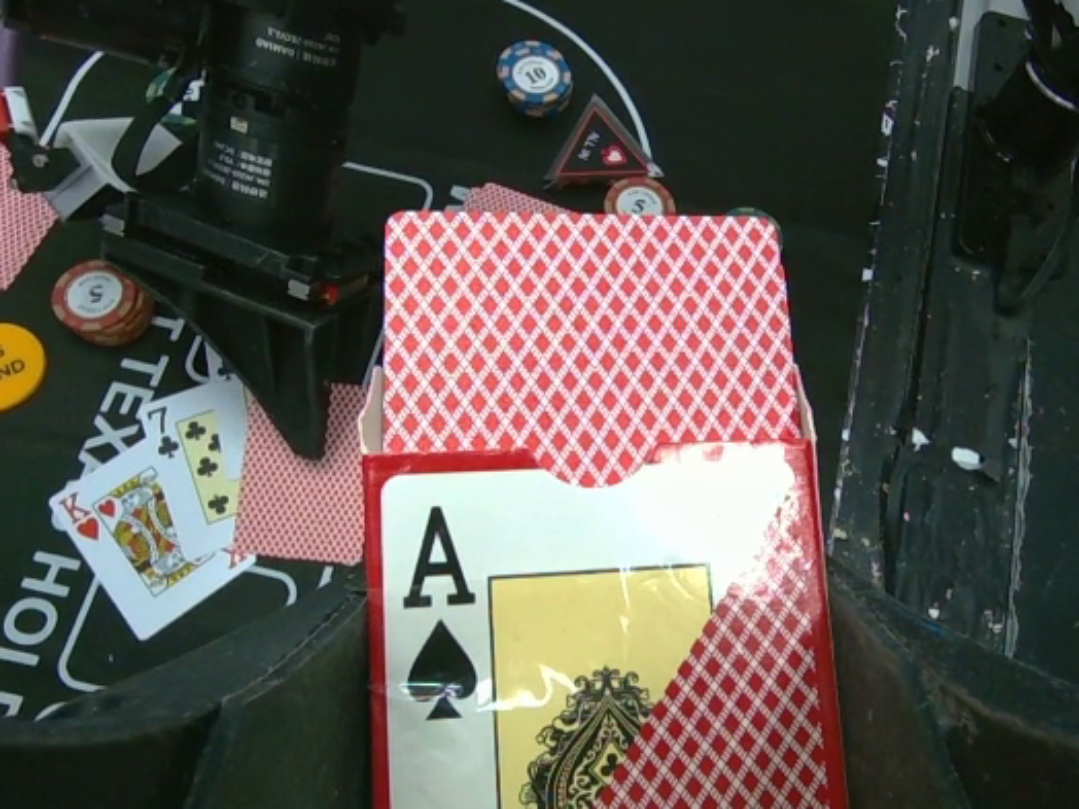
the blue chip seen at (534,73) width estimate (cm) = 4.2
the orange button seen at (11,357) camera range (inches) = 16.1
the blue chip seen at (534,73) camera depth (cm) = 47.3
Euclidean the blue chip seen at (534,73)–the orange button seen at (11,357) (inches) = 12.7
